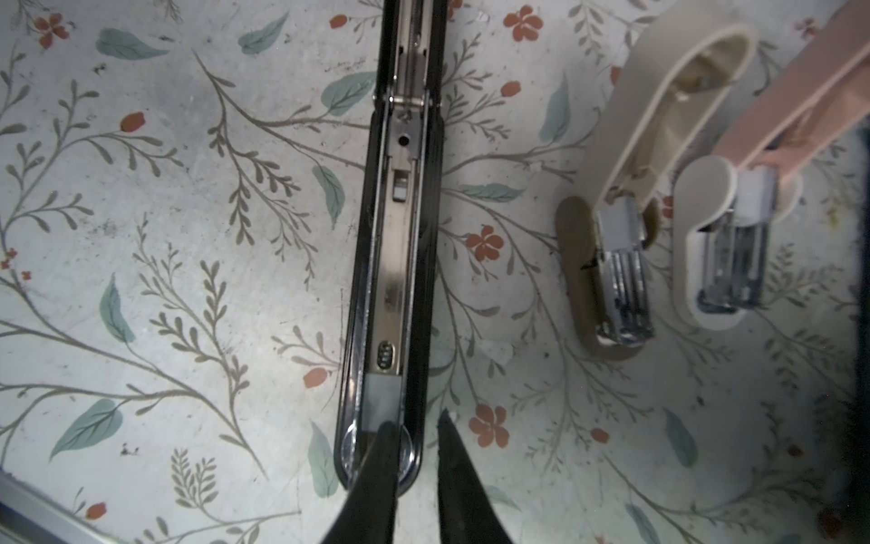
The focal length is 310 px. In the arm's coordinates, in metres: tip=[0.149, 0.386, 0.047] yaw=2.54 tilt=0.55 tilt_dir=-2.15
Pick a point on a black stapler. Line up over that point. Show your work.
Black stapler: at (399, 236)
Spot straight below the gripper: (416, 420)
Error right in the picture: about -0.005 m
Error up in the picture: about 0.061 m
Picture right, in the arm's axes = (cos(yaw), sin(yaw)) = (cos(2.54), sin(2.54)) = (-0.824, 0.566)
Picture up, in the arm's axes = (-sin(yaw), cos(yaw)) = (-0.566, -0.824)
Move = error right * picture right + error up * picture up = -0.005 * (-0.824, 0.566) + 0.061 * (-0.566, -0.824) = (-0.030, -0.053) m
New position = tip + move = (0.149, 0.386) + (-0.030, -0.053) = (0.119, 0.333) m
Distance to move = sqrt((-0.030)^2 + (-0.053)^2) = 0.061 m
Lined up before moving (within 0.02 m)? 0.061 >= 0.02, so no
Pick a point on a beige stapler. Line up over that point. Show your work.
Beige stapler: at (606, 263)
Spot straight below the gripper: (416, 420)
Error right in the picture: about 0.073 m
Error up in the picture: about 0.053 m
Picture right, in the arm's axes = (cos(yaw), sin(yaw)) = (cos(2.54), sin(2.54)) = (-0.824, 0.566)
Picture up, in the arm's axes = (-sin(yaw), cos(yaw)) = (-0.566, -0.824)
Move = error right * picture right + error up * picture up = 0.073 * (-0.824, 0.566) + 0.053 * (-0.566, -0.824) = (-0.090, -0.002) m
New position = tip + move = (0.149, 0.386) + (-0.090, -0.002) = (0.059, 0.384) m
Distance to move = sqrt((-0.090)^2 + (-0.002)^2) = 0.090 m
Lined up before moving (within 0.02 m)? 0.090 >= 0.02, so no
